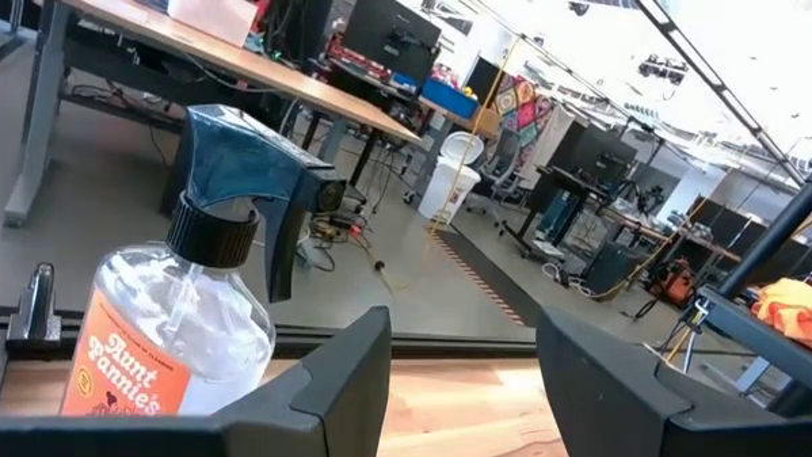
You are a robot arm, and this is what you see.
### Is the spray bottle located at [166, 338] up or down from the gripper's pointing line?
In the end effector's frame, pointing straight at the spray bottle located at [166, 338] requires the gripper to move down.

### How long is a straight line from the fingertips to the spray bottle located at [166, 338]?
The spray bottle located at [166, 338] is 12.9 cm away.

